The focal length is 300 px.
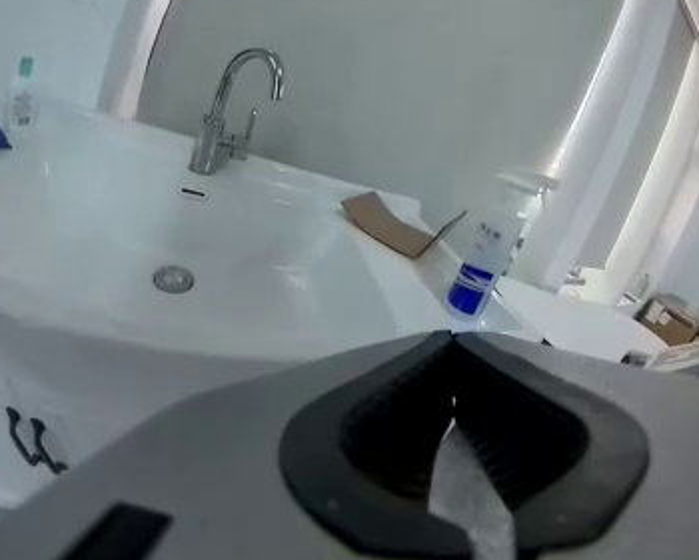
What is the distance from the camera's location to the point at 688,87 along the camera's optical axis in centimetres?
92.1

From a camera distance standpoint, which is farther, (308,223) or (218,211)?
(308,223)

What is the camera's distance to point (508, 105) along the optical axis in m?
0.871

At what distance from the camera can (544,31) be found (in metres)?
0.699

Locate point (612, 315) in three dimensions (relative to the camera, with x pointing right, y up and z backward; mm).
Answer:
(1320, -278, -1224)

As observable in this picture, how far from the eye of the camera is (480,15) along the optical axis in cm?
64.9

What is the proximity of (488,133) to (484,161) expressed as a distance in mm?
113

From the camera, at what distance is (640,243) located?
4.843 ft

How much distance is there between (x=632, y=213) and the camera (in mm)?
1484

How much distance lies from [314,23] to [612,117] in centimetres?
128.8

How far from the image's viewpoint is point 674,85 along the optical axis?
3.079 ft

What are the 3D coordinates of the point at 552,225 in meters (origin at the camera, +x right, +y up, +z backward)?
(0.927, 0.216, -1.172)

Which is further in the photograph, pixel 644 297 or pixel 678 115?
pixel 644 297

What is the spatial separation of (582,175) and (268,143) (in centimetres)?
128.4

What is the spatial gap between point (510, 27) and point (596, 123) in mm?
653

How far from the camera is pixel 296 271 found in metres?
0.640

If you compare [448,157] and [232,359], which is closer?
[232,359]
